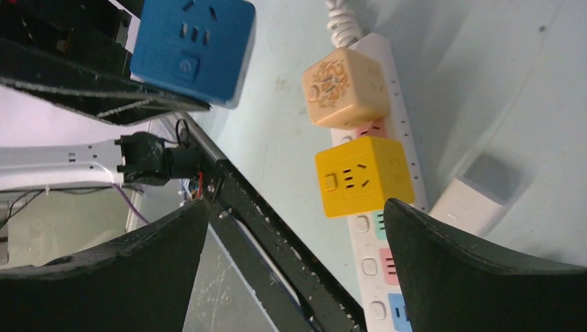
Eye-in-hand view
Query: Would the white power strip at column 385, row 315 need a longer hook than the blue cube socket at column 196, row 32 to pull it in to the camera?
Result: Yes
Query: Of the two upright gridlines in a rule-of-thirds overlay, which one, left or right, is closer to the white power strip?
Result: Right
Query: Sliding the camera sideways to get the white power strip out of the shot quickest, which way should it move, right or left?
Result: Left
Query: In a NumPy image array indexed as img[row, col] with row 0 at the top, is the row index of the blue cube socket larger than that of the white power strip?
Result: No
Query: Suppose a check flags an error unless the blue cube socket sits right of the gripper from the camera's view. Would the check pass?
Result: No
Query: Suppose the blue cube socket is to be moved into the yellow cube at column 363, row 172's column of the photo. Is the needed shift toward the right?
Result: Yes
